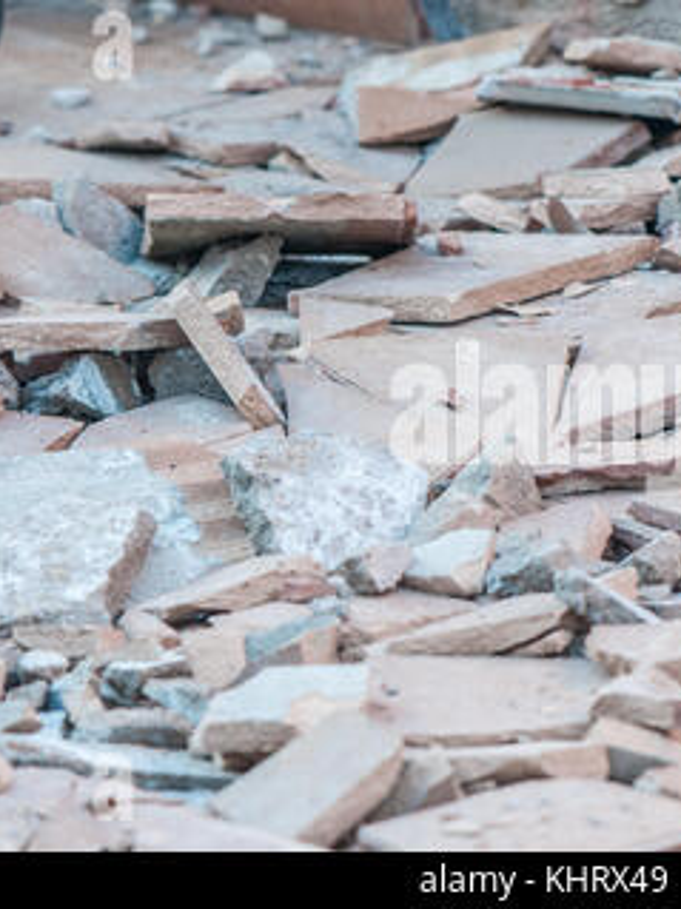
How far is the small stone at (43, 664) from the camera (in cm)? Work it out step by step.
Opposite edges: (17, 663), (70, 665)
Physical size ≈ 8.9 cm
Size in the image = √((70 − 17)² + (665 − 663)²) = 53 px
Focal length ≈ 3400 px
Distance from the camera = focal length × physical size / size in the image = 3400 × 8.9 / 53 = 570.9 cm
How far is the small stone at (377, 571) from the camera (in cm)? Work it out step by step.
Opposite edges: (345, 581), (411, 550)
Physical size ≈ 12.9 cm
Size in the image = √((411 − 345)² + (581 − 550)²) = 73 px
Distance from the camera = focal length × physical size / size in the image = 3400 × 12.9 / 73 = 600.8 cm
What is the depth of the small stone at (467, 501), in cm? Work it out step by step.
Opposite edges: (412, 527), (541, 503)
Physical size ≈ 25.7 cm
Size in the image = √((541 − 412)² + (527 − 503)²) = 131 px
Distance from the camera = focal length × physical size / size in the image = 3400 × 25.7 / 131 = 667.0 cm
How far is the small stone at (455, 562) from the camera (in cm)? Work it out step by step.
Opposite edges: (408, 562), (491, 562)
Physical size ≈ 14.7 cm
Size in the image = 491 − 408 = 83 px
Distance from the camera = focal length × physical size / size in the image = 3400 × 14.7 / 83 = 602.2 cm
